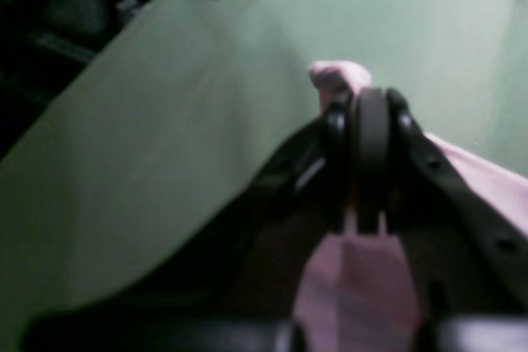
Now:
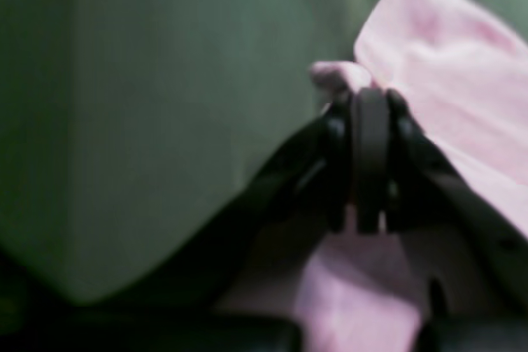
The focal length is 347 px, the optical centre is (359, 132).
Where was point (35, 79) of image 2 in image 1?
[33, 310]
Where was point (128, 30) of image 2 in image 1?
[108, 259]
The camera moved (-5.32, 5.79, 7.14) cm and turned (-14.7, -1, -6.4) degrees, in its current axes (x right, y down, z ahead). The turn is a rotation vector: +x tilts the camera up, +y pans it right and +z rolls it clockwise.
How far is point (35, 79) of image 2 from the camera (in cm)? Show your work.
Same point in image 1: (33, 310)
Lens distortion: too large to triangulate
Estimated depth: about 16.9 cm
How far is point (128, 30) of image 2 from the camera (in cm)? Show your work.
Same point in image 1: (108, 259)
Lens distortion: small
Corrected for the turn = (108, 259) rotated by (14.7, 1, 6.4) degrees = (122, 138)
Parallax in y = 138 - 30 = 108 px
Pixels from centre = 138 - 132 = 6 px
Depth = (focal length * move down - pixels from centre * move ahead) / parallax = (347 * 5.79 - 6 * 7.14) / 108 = (2009.13 - 42.84) / 108 = 1966.29 / 108 = 18.2 cm
